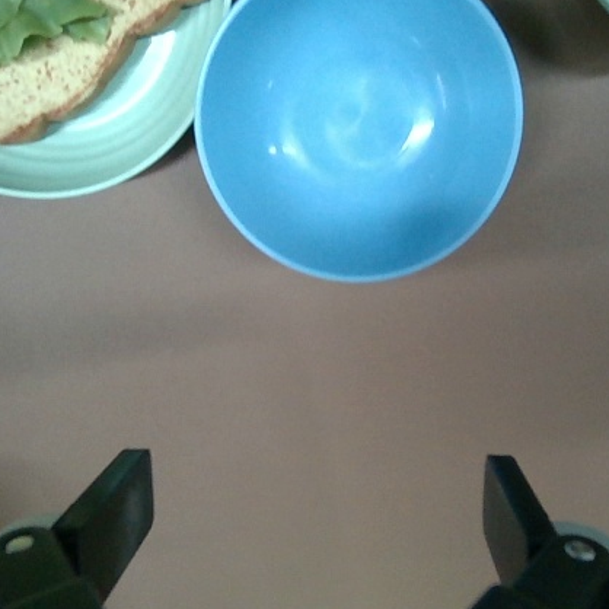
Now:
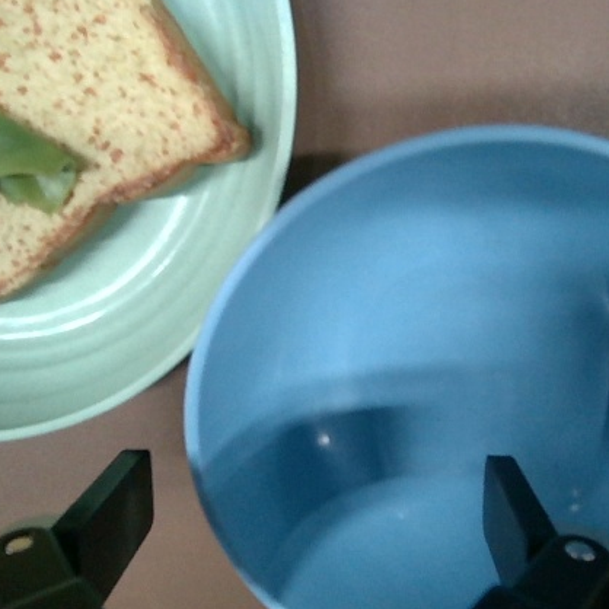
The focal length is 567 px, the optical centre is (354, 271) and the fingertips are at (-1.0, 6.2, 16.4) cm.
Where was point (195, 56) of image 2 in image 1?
out of view
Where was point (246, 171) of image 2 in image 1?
[210, 7]
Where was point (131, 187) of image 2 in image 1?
[144, 22]
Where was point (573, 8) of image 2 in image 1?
out of view
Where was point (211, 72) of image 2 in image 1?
out of view
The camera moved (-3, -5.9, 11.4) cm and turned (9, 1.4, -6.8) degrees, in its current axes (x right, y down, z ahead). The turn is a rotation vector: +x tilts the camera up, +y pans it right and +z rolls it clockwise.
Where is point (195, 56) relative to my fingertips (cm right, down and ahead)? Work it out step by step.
Match in image 1: out of view, so can't triangulate
Depth ≈ 15.0 cm
Right of the camera = (x − centre x) × depth / focal length = (195 − 354) × 15.0 / 567 = -4.2 cm
Down from the camera = (y − centre y) × depth / focal length = (56 − 271) × 15.0 / 567 = -5.7 cm
Offset = (right, down, depth) − fingertips = (-4.2, -5.7, 15.0) − (-1.0, 6.2, 16.4) = (-3.2, -11.9, -1.4) cm
Between the fingers? no
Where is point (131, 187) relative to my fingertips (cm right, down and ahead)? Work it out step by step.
Match in image 1: (144, 22)
Lens distortion: small
Corrected for the turn = (144, 22) rotated by (-9, -1.4, 6.8) degrees = (165, 98)
Shift in y = 98 − 187 = -89 px
Pixels from centre = 98 − 271 = -173 px
Depth = (focal length × move down − pixels from centre × move ahead) / shift = (567 × (-5.9) − (-173) × 11.4) / (-89) = (-3345.3 − (-1972.2)) / (-89) = -1373.1 / (-89) = 15.4 cm
Right of the camera = (x − centre x) × depth / focal length = (131 − 354) × 15.4 / 567 = -6.1 cm
Down from the camera = (y − centre y) × depth / focal length = (187 − 271) × 15.4 / 567 = -2.3 cm
Offset = (right, down, depth) − fingertips = (-6.1, -2.3, 15.4) − (-1.0, 6.2, 16.4) = (-5.1, -8.5, -1.0) cm
Between the fingers? no
